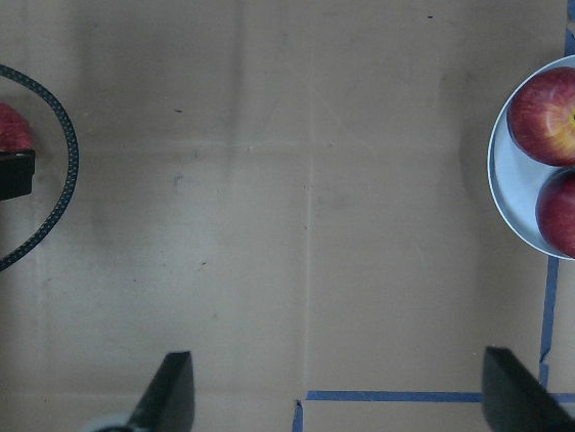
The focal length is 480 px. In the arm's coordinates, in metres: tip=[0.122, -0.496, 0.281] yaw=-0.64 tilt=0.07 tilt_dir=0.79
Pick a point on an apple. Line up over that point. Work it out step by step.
Apple: pixel (562, 115)
Going straight down, the gripper lands at: (311, 238)
Offset right in the image ≈ 0.189 m
Offset up in the image ≈ 0.101 m
Image right, in the arm's axes = (cos(yaw), sin(yaw)) = (cos(-0.64), sin(-0.64)) = (0.802, -0.597)
Image up, in the arm's axes = (-sin(yaw), cos(yaw)) = (0.597, 0.802)
Move = offset right × image right + offset up × image up = 0.189 × (0.802, -0.597) + 0.101 × (0.597, 0.802) = (0.212, -0.032) m
Goal = tip + move = (0.122, -0.496) + (0.212, -0.032) = (0.334, -0.528) m
Distance to move = √(0.212² + (-0.032)²) = 0.214 m
Lined up already (within 0.02 m)? 0.214 ≥ 0.02, so no
